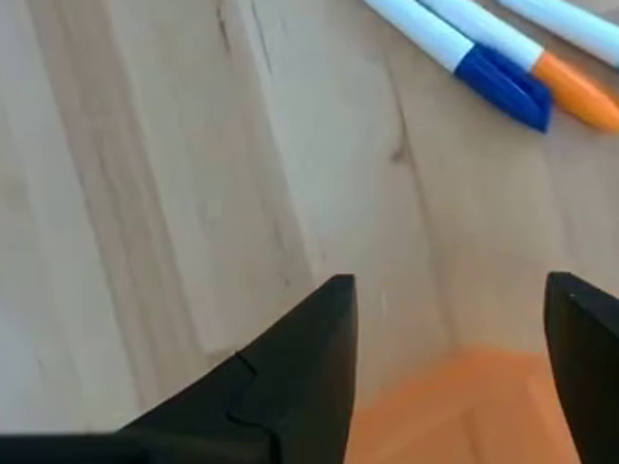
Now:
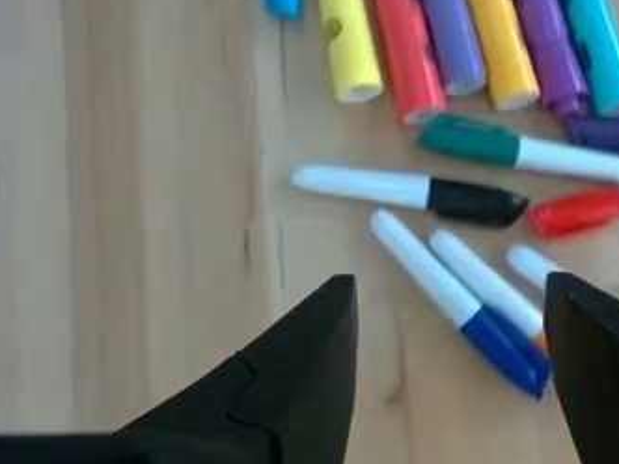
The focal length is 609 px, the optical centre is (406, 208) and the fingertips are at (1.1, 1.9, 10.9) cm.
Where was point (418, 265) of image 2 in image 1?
[402, 15]
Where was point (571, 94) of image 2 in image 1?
out of view
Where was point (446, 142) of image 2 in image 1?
out of view
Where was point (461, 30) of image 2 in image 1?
out of view
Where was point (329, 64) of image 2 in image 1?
out of view
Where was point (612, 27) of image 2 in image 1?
out of view
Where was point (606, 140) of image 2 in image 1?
out of view
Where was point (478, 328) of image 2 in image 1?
[472, 69]
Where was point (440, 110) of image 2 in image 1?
out of view
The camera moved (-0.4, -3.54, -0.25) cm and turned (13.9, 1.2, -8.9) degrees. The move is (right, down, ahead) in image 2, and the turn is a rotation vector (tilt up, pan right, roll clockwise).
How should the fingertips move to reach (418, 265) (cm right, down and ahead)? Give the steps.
In image 1: (402, 15)
Lens distortion: small
Without the rotation = (402, 15) rotated by (-13.9, -1.2, 8.9) degrees = (407, 169)
Parallax in y = 169 − 265 = -96 px
Pixels from centre = 169 − 208 = -39 px
Depth = (focal length × move down − pixels from centre × move ahead) ÷ parallax = (609 × (-3.54) − (-39) × (-0.25)) ÷ (-96) = (-2155.86 − 9.75) ÷ (-96) = -2165.61 ÷ (-96) = 22.6 cm
Right of the camera = (x − centre x) × depth ÷ focal length = (418 − 406) × 22.6 ÷ 609 = 0.4 cm
Down from the camera = (y − centre y) × depth ÷ focal length = (265 − 208) × 22.6 ÷ 609 = 2.1 cm
Offset = (right, down, depth) − fingertips = (0.4, 2.1, 22.6) − (1.1, 1.9, 10.9) = (-0.7, 0.2, 11.7) cm
Between the fingers? no
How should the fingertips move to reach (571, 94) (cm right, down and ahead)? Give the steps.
In image 1: out of view, so can't triangulate
Estimated depth ≈ 23.3 cm
Right of the camera = (x − centre x) × depth ÷ focal length = (571 − 406) × 23.3 ÷ 609 = 6.3 cm
Down from the camera = (y − centre y) × depth ÷ focal length = (94 − 208) × 23.3 ÷ 609 = -4.4 cm
Offset = (right, down, depth) − fingertips = (6.3, -4.4, 23.3) − (1.1, 1.9, 10.9) = (5.2, -6.3, 12.4) cm
Between the fingers? no
